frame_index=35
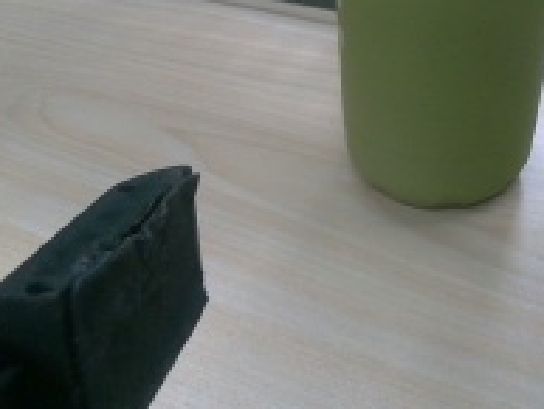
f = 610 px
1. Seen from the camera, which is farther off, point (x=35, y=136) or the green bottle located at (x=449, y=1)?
Point (x=35, y=136) is further.
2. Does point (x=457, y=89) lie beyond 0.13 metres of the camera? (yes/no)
Yes.
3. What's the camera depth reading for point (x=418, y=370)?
It's about 0.166 metres away.
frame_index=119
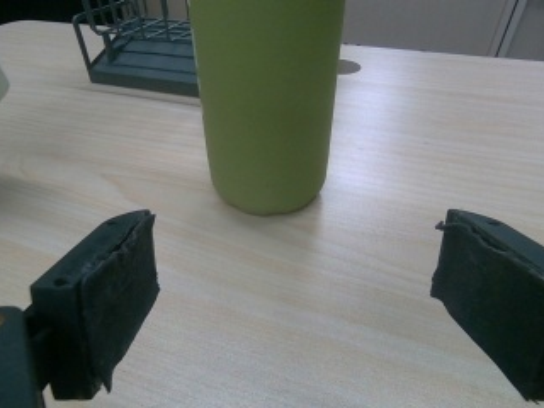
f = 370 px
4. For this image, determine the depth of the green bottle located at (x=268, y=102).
About 0.165 metres.
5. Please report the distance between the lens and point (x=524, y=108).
It's about 0.323 metres away.
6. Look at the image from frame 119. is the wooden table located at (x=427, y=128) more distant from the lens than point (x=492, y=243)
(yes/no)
Yes.
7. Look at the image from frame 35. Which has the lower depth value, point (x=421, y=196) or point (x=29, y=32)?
Point (x=421, y=196) is closest.
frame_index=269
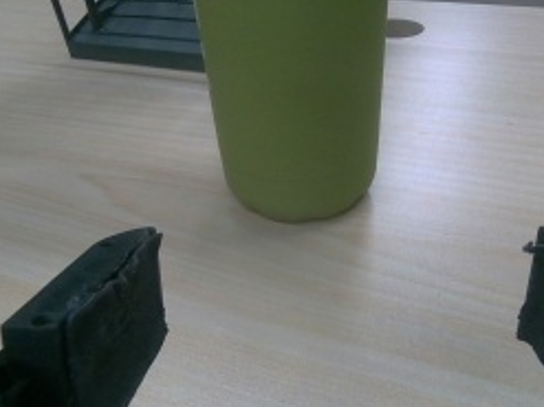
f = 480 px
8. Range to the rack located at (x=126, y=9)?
The camera is 0.395 metres from the rack located at (x=126, y=9).
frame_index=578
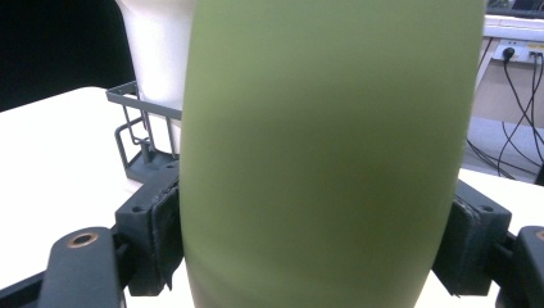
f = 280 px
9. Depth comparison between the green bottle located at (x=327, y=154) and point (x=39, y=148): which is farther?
Probably point (x=39, y=148).
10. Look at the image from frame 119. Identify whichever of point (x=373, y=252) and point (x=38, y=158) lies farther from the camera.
Farther: point (x=38, y=158)
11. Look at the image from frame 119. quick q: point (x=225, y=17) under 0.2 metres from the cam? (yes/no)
Yes.
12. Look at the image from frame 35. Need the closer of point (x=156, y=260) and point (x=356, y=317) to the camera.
Point (x=156, y=260) is closer to the camera.
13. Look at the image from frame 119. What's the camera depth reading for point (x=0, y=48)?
Around 0.474 metres.
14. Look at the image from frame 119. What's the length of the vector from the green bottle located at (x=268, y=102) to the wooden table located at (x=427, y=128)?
~0.180 metres
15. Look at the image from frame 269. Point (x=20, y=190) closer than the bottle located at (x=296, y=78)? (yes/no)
No.
